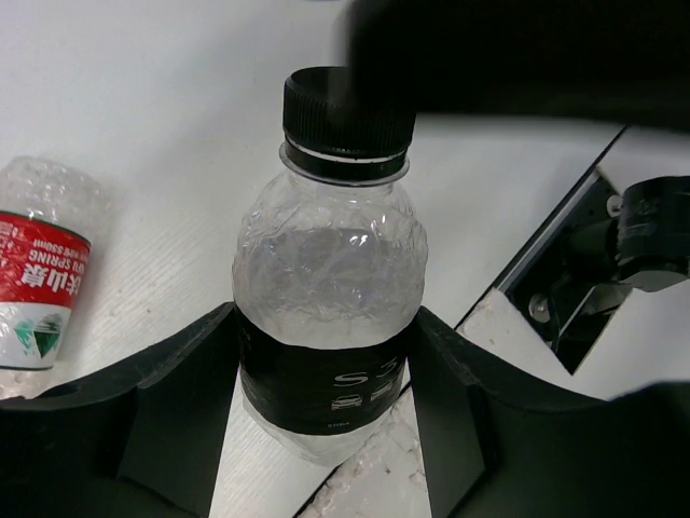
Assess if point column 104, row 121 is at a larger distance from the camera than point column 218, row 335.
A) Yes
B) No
A
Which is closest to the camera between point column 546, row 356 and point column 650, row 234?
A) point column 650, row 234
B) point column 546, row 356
A
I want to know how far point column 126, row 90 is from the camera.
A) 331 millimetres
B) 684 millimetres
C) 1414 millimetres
A
